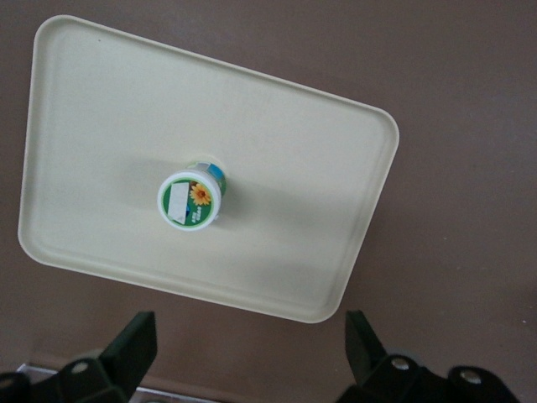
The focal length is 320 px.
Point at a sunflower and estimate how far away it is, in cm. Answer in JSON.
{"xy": [200, 195], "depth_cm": 26.1}
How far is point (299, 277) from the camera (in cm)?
39.8
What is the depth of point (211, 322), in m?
0.410
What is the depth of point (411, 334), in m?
0.429
